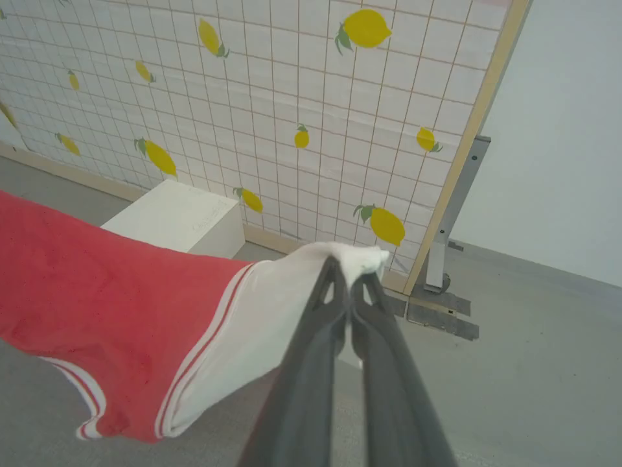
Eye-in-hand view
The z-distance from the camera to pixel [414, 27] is 44.5 cm.
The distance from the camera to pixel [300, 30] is 51.0 cm.
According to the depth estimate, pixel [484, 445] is 56.6 cm from the camera.
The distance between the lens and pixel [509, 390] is 63.9 cm.
